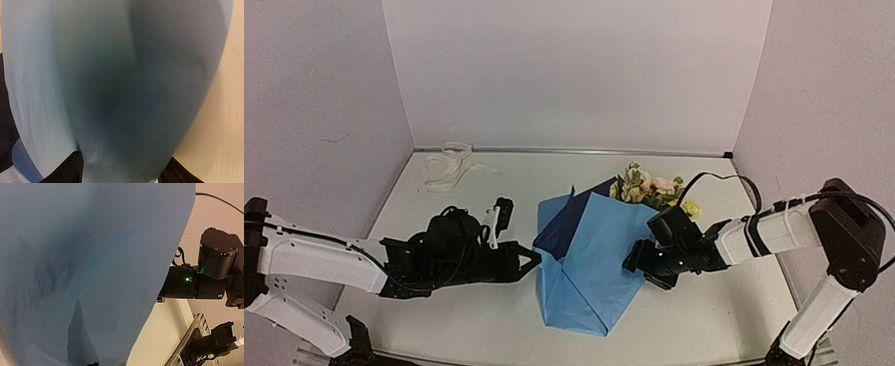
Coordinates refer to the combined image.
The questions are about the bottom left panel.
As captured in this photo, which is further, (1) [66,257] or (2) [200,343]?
(2) [200,343]

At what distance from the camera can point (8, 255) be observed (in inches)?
7.71

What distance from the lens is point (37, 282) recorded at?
8.43 inches

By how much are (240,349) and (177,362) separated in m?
0.398

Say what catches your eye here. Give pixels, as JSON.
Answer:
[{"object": "sheet", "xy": [78, 263]}]

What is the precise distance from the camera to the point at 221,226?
0.572 metres

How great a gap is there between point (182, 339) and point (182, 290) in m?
0.303

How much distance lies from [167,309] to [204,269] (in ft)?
0.913

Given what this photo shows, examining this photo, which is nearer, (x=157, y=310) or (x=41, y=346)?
(x=41, y=346)

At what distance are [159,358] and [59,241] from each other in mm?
345

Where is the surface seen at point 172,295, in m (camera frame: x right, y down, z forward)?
(0.086, 0.035, 0.292)

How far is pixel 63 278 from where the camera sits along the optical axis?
232 millimetres

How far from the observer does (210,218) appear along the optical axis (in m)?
0.591

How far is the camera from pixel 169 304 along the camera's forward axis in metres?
0.523

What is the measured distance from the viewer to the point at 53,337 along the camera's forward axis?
0.668ft

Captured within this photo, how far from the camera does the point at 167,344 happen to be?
43.6 centimetres

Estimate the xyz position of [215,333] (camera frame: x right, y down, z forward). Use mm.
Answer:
(279, 168, 456)

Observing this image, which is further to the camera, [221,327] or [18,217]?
[221,327]
